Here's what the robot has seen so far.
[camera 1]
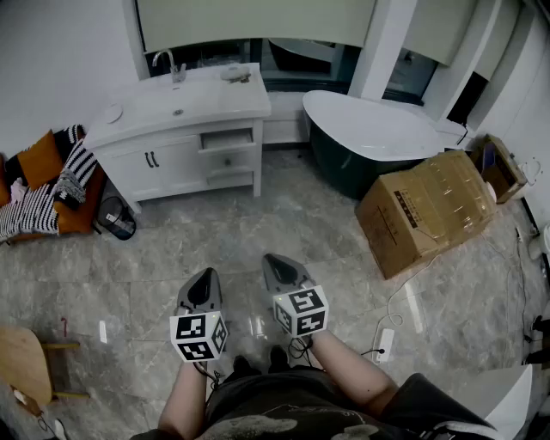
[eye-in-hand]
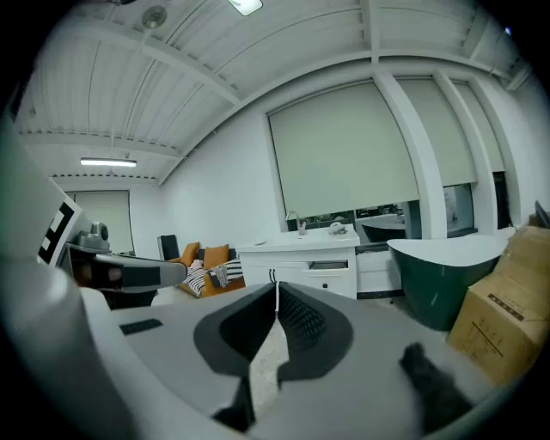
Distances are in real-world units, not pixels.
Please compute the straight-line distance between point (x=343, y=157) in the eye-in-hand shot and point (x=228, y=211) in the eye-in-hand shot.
About 6 ft
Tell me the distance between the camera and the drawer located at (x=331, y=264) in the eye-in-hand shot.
About 3 ft
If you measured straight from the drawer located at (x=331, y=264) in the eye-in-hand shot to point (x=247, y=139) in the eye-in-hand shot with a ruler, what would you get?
About 6 ft
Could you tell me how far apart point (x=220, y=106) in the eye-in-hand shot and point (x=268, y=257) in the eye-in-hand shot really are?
About 8 ft
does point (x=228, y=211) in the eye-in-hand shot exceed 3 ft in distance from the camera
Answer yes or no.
Yes
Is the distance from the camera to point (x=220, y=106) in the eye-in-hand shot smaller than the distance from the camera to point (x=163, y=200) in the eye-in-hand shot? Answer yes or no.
Yes
